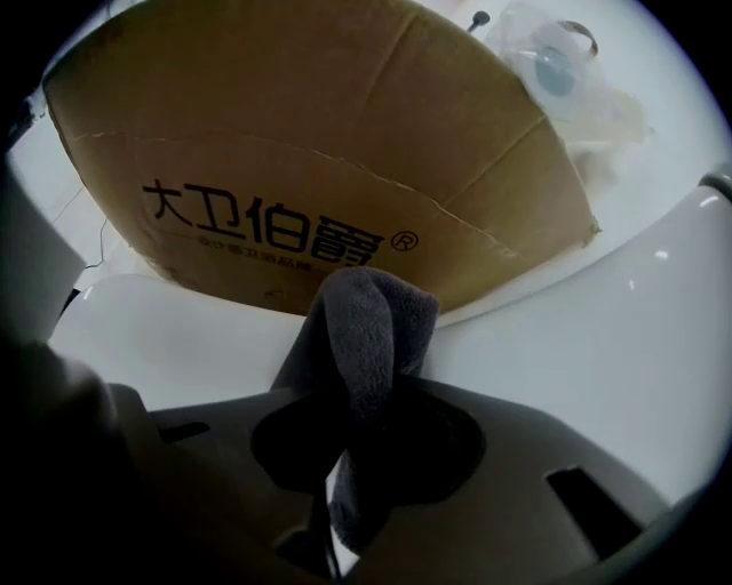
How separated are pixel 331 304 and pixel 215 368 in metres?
0.121

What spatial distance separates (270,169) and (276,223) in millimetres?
66

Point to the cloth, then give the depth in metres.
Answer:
[366,333], 0.091 metres

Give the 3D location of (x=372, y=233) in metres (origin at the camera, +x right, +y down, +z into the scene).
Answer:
(0.006, -0.066, 0.195)

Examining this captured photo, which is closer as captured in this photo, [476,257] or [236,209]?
[236,209]

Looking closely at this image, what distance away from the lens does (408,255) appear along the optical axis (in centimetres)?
22.5

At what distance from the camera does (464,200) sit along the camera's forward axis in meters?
0.144

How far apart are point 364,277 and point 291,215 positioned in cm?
13.0

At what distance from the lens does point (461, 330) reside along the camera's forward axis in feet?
0.407

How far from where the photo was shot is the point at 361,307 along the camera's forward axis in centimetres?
9.8

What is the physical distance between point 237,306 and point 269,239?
108mm

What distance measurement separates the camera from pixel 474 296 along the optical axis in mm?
316

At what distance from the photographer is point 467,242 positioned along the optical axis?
0.635 feet

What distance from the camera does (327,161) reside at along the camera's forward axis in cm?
12.4

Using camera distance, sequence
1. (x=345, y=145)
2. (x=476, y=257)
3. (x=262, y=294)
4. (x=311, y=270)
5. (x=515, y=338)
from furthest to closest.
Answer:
(x=262, y=294)
(x=311, y=270)
(x=476, y=257)
(x=345, y=145)
(x=515, y=338)

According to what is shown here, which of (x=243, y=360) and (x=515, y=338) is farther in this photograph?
(x=243, y=360)

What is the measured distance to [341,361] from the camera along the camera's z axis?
0.287ft

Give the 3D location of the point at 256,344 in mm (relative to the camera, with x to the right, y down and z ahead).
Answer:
(-95, 46, 130)

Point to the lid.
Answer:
[595,333]
